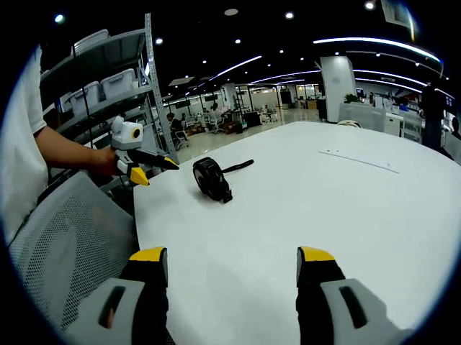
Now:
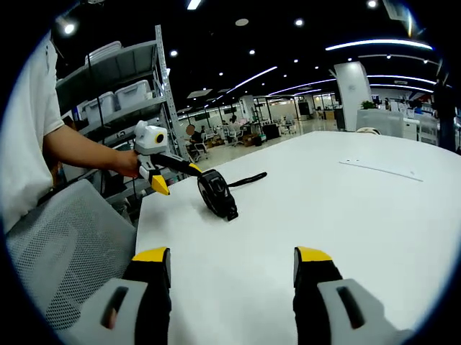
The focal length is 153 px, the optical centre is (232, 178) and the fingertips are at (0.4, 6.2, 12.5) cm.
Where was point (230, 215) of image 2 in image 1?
[225, 198]
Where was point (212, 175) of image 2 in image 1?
[209, 162]
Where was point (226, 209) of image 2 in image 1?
[221, 193]
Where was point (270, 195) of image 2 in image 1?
[259, 180]
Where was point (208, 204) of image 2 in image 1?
[203, 189]
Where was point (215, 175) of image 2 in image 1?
[211, 162]
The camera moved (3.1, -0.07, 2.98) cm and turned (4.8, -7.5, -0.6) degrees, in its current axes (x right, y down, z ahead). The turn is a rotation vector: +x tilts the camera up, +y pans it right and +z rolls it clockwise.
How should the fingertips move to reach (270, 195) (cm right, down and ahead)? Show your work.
Match in image 1: (259, 180)
Lens distortion: small
With the camera's turn undone = (259, 180) rotated by (-4.8, 7.5, 0.6) degrees = (280, 194)
Parallax in x = 280 - 270 = 10 px
Pixels from centre = 280 - 232 = 48 px
Depth = (focal length * move right - pixels from centre * move ahead) / parallax = (153 * 3.1 - 48 * 2.98) / 10 = (474.3 - 143.04) / 10 = 331.26 / 10 = 33.1 cm
Right of the camera: about 8.4 cm
Down from the camera: about 3.7 cm
Offset = (right, down, depth) - fingertips = (8.4, 3.7, 33.1) - (0.4, 6.2, 12.5) = (8.0, -2.5, 20.6) cm
Would closing now pinch that exact spot? no
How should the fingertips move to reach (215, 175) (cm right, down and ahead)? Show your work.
Match in image 1: (211, 162)
Lens distortion: small
With the camera's turn undone = (211, 162) rotated by (-4.8, 7.5, 0.6) degrees = (231, 175)
Parallax in x = 231 - 215 = 16 px
Pixels from centre = 231 - 232 = -1 px
Depth = (focal length * move right - pixels from centre * move ahead) / parallax = (153 * 3.1 - (-1) * 2.98) / 16 = (474.3 - (-2.98)) / 16 = 477.28 / 16 = 29.8 cm
Right of the camera: about -3.5 cm
Down from the camera: about -0.5 cm
Offset = (right, down, depth) - fingertips = (-3.5, -0.5, 29.8) - (0.4, 6.2, 12.5) = (-3.9, -6.7, 17.3) cm
Would closing now pinch that exact spot? no
